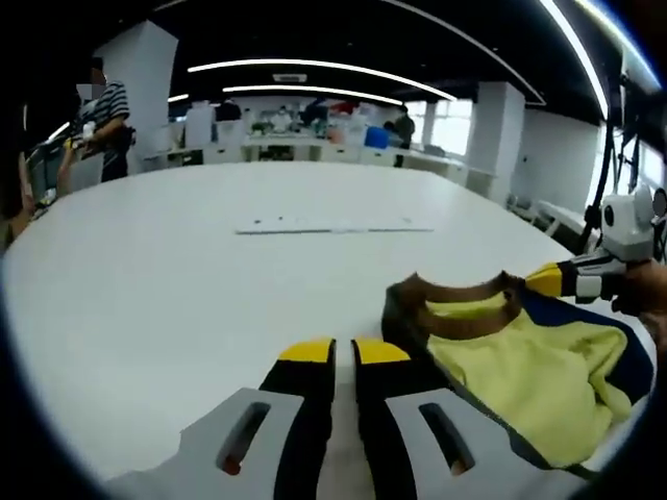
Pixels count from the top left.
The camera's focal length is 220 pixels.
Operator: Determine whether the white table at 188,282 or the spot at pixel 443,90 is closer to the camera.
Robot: The white table at 188,282.
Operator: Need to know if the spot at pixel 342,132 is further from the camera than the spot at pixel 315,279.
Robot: Yep.
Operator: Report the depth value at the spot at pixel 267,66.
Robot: About 3.375 m.
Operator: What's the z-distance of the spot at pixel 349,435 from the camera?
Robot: About 0.084 m.
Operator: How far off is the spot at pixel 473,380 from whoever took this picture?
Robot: About 0.109 m.
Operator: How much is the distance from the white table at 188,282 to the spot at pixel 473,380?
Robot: About 0.251 m.
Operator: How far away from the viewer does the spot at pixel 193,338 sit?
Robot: About 0.123 m.
